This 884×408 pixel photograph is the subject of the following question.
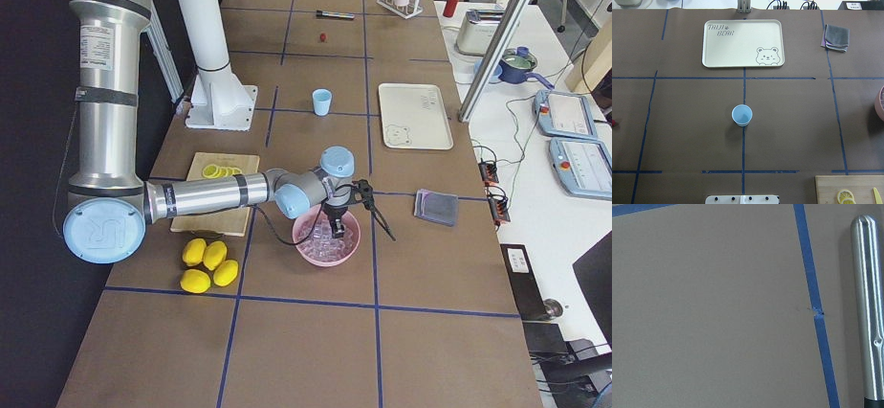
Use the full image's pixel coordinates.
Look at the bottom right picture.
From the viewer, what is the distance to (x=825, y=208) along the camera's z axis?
339mm

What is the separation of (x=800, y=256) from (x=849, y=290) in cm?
5.9

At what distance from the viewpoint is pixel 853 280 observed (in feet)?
1.12

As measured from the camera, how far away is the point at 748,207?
34.4 centimetres

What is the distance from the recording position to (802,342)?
0.35m

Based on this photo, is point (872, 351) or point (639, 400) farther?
point (639, 400)

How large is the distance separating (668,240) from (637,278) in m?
0.05

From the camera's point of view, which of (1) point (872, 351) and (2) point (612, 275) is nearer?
(1) point (872, 351)

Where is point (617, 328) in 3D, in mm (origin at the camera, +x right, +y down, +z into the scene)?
(-131, 23, 363)

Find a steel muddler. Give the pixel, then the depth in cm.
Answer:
(875, 335), 33.0 cm

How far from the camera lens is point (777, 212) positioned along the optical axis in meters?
0.34

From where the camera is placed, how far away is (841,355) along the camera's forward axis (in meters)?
0.35

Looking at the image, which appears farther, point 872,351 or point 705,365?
point 705,365

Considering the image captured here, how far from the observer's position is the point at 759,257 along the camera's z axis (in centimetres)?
34.8

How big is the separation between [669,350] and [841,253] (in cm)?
19.6

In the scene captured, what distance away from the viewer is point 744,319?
35.4 centimetres

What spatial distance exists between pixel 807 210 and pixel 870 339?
0.451ft

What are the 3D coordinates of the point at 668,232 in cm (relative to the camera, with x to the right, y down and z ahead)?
(-7.8, -7.2, 35.2)
